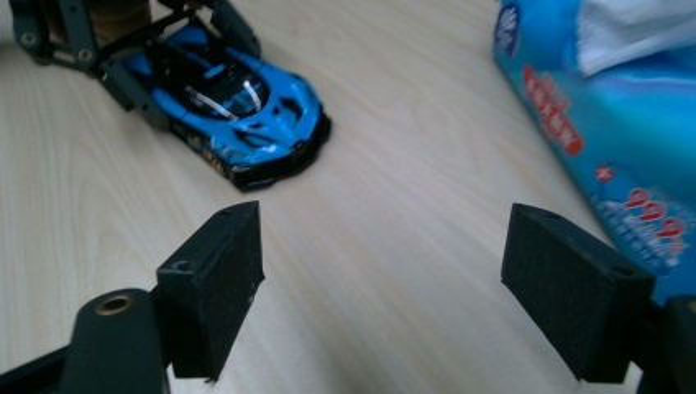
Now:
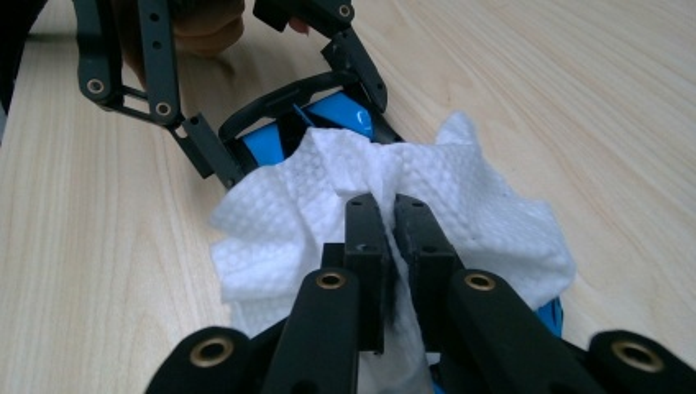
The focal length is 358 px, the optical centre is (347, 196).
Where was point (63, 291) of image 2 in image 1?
[20, 183]
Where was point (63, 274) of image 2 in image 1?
[17, 175]
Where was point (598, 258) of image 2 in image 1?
[386, 94]
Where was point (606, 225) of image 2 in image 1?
[393, 77]
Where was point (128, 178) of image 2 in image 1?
[58, 116]
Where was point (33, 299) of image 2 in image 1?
out of view
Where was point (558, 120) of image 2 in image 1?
[369, 29]
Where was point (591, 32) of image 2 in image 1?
out of view
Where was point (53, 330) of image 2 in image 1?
[17, 202]
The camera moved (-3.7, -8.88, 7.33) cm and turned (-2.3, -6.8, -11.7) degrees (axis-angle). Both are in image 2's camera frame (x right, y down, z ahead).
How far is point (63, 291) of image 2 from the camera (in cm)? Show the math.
Same point in image 1: (20, 183)
Lens distortion: small
With the camera's turn undone = (20, 183) rotated by (2.3, 6.8, 11.7) degrees = (99, 114)
Disparity in y = 114 - 291 = -177 px
Pixels from centre = 114 - 196 = -82 px
Depth = (focal length · move down - pixels from centre · move ahead) / disparity = (358 · (-8.88) - (-82) · 7.33) / (-177) = (-3179.04 - (-601.06)) / (-177) = -2577.98 / (-177) = 14.6 cm
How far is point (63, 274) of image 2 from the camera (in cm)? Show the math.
Same point in image 1: (17, 175)
Lens distortion: small
With the camera's turn undone = (17, 175) rotated by (2.3, 6.8, 11.7) degrees = (97, 106)
Disparity in y = 106 - 274 = -168 px
Pixels from centre = 106 - 196 = -90 px
Depth = (focal length · move down - pixels from centre · move ahead) / disparity = (358 · (-8.88) - (-90) · 7.33) / (-168) = (-3179.04 - (-659.7)) / (-168) = -2519.34 / (-168) = 15.0 cm
